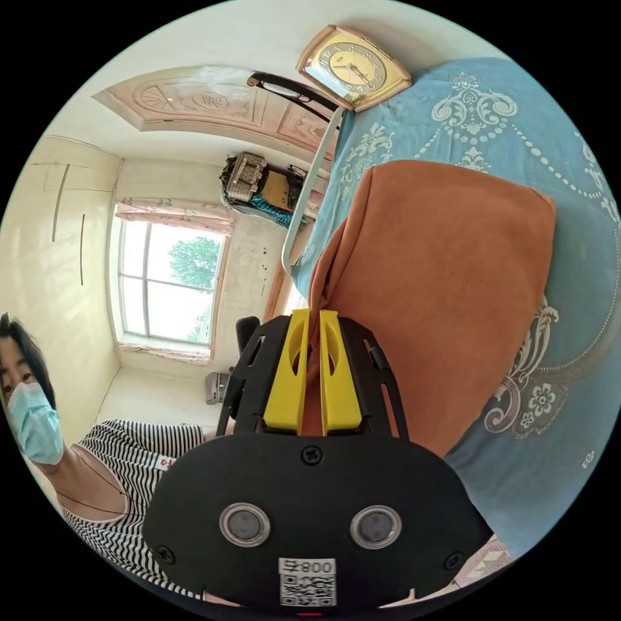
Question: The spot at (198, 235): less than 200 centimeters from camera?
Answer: nope

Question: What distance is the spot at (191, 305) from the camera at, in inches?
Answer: I'd estimate 130.9 inches.

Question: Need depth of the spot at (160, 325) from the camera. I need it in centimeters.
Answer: Around 328.6 centimeters.

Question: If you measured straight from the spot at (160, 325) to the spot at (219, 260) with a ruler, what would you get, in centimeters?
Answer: 220.6 centimeters or so.

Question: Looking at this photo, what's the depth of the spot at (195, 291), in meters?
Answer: About 3.214 meters.

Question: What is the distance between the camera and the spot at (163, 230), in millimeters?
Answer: Roughly 2466 millimeters from the viewpoint.

